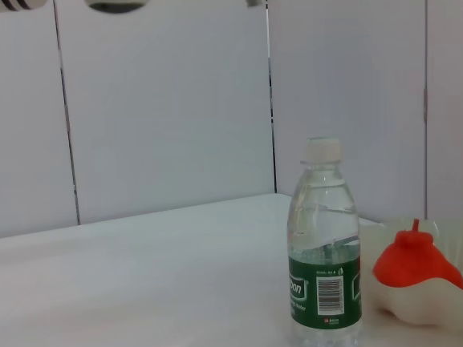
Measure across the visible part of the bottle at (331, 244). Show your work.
Physical size ≈ 5.8 cm
Edge pixels: (287, 246), (359, 243)
Size in the image = √((359 - 287)² + (246 - 243)²) = 72 px
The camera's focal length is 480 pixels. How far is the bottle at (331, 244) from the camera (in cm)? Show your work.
Distance = focal length × physical size / size in the image = 480 × 5.8 / 72 = 38.7 cm
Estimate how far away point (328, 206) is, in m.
0.38
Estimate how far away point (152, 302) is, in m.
0.53
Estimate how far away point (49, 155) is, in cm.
83.9
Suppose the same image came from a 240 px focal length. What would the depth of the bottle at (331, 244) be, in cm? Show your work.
Distance = focal length × physical size / size in the image = 240 × 5.8 / 72 = 19.3 cm
